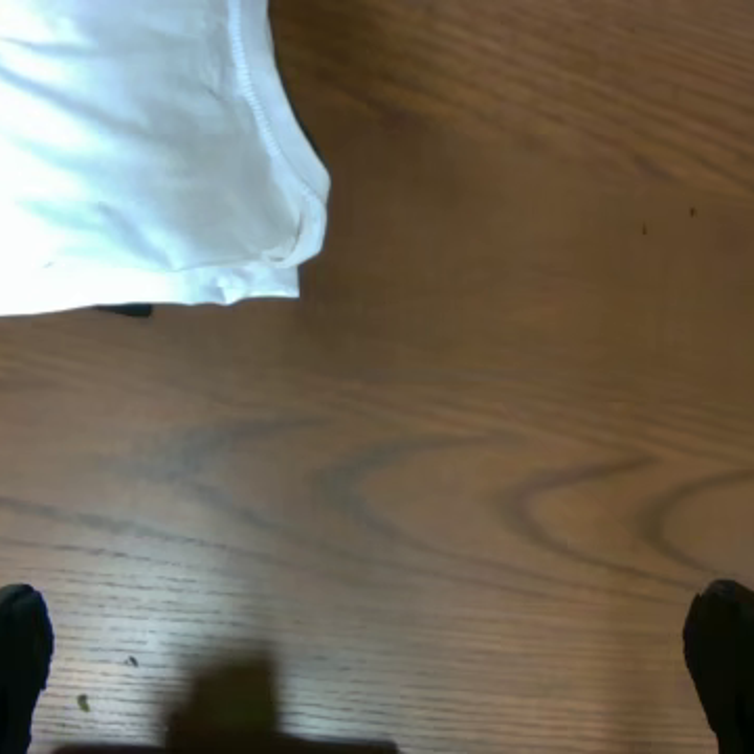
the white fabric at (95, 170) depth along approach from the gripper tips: 23.4 centimetres
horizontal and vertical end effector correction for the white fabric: left by 12.0 centimetres, up by 2.3 centimetres
